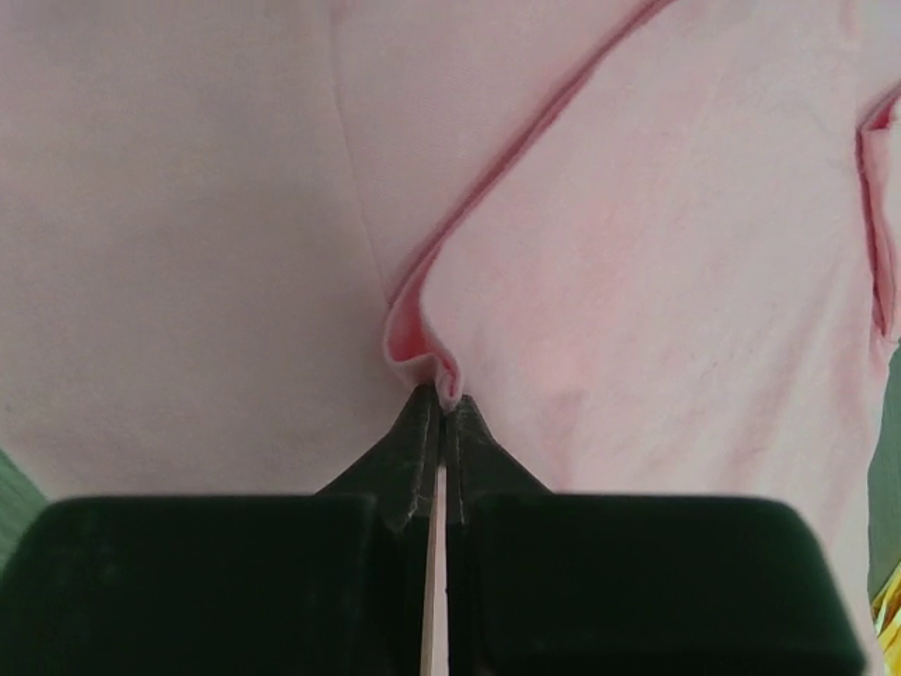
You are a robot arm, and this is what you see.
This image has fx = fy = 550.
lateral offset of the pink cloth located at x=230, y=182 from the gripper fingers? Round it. 5 centimeters left.
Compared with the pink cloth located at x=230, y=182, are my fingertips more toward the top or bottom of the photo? The fingertips are nearer the bottom of the photo than the pink cloth located at x=230, y=182.
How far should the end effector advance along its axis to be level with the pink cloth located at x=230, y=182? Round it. 2 centimeters in the pointing direction.
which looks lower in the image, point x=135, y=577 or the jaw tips Point x=135, y=577 is lower in the image.
